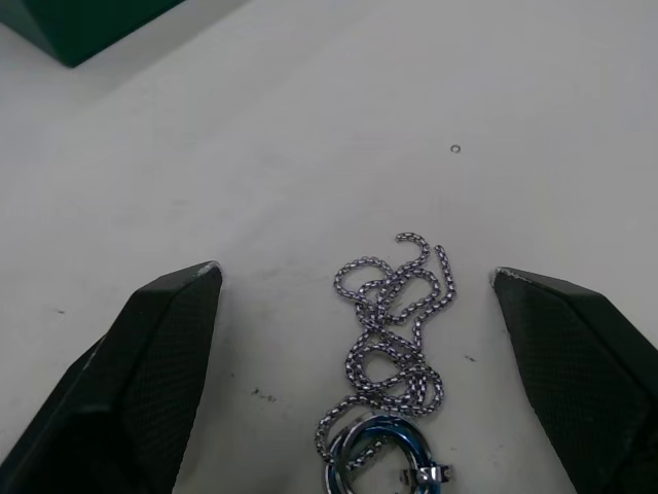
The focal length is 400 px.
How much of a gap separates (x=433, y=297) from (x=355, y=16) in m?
0.137

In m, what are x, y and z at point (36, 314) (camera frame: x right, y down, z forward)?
(-0.077, 0.018, 0.104)

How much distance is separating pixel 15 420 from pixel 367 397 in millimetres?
81

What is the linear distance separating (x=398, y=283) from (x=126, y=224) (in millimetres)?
81

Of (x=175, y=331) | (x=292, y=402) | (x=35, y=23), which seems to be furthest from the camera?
(x=35, y=23)

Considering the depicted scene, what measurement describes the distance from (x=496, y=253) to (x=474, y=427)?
0.152ft

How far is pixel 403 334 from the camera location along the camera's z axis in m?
0.100

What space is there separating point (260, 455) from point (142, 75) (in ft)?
0.514

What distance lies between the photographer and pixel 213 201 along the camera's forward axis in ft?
0.400

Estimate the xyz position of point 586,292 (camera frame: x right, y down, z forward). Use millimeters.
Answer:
(48, 9, 74)

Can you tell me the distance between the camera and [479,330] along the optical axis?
100 millimetres

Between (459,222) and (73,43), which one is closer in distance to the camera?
(459,222)

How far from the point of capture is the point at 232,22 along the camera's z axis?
0.184 m

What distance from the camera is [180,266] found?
0.363ft

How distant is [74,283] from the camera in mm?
108

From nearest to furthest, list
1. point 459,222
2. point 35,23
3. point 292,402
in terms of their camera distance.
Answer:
point 292,402 → point 459,222 → point 35,23

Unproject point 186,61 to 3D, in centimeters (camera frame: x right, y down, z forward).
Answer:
(-6.2, -7.8, 17.2)

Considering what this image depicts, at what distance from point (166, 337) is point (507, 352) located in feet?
0.254

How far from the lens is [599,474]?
63 mm

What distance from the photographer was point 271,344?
9.9 centimetres

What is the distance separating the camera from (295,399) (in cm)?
9.2

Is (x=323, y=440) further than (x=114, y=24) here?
No
